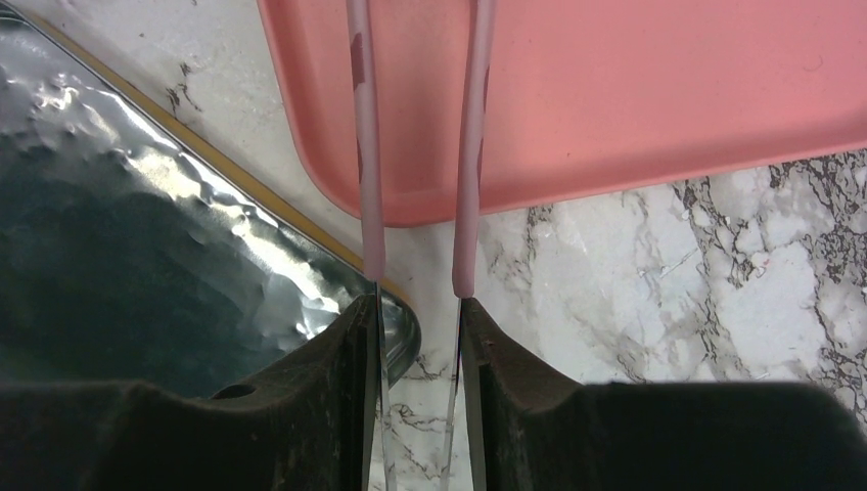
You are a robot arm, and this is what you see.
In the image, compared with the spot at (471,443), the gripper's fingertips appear higher.
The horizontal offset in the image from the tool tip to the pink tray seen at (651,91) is 8 centimetres to the right.
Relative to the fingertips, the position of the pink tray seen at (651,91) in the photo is higher.
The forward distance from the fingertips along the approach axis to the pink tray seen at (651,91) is 6 centimetres.
